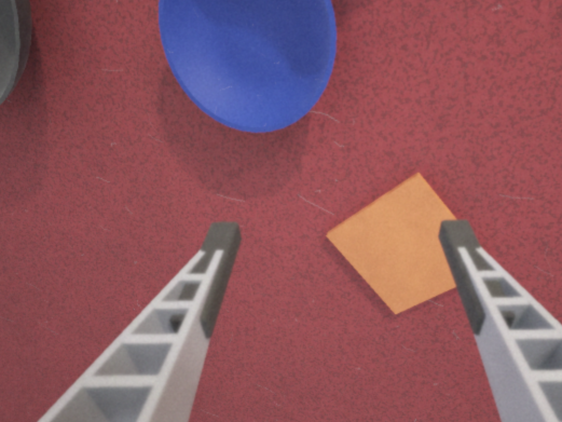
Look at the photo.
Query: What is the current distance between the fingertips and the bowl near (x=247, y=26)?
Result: ~14.7 centimetres
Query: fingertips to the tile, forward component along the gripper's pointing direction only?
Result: ~8.4 centimetres
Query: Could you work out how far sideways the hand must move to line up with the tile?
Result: right 4.1 centimetres
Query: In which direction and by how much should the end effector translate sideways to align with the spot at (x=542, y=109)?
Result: right 10.6 centimetres
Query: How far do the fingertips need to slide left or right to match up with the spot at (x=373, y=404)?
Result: right 3.2 centimetres
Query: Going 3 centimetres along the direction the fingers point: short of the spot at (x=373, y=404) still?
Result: yes
